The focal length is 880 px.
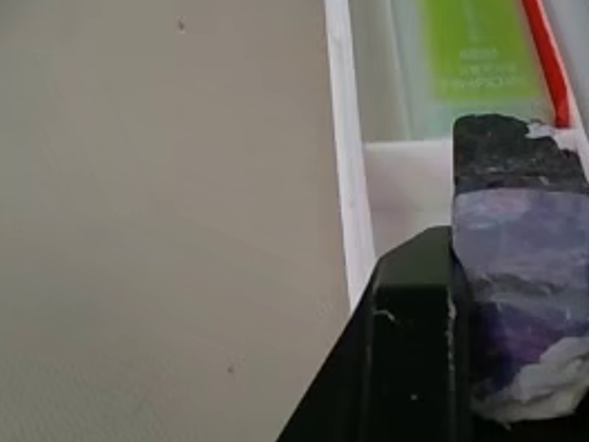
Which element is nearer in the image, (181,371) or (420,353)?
(420,353)

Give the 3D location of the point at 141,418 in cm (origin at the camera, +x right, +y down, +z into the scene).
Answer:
(-2.3, 3.0, 14.2)

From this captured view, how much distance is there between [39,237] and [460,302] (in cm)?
10.6

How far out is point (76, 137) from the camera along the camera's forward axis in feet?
0.58

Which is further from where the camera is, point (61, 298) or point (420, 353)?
point (61, 298)

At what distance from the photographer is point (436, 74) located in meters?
0.16

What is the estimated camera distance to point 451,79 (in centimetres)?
15.5

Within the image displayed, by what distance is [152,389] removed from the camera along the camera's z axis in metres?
0.14

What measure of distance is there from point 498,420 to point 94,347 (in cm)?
8.9

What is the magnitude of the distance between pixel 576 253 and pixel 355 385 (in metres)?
0.03

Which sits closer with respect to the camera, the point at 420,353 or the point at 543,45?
the point at 420,353

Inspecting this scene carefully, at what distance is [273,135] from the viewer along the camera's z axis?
171 millimetres

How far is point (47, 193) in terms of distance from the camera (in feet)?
0.55

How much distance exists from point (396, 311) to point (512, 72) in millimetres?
92

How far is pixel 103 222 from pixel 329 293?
0.143 feet

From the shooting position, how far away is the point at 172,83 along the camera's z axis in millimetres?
182

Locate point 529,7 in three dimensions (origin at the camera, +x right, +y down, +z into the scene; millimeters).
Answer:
(46, -42, 165)

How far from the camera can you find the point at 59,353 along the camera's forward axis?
15.0 cm

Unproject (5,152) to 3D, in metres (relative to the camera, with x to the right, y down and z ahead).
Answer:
(-0.053, -0.013, 0.175)

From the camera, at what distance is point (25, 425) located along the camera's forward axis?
144 millimetres

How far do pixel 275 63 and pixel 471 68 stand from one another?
4.5cm
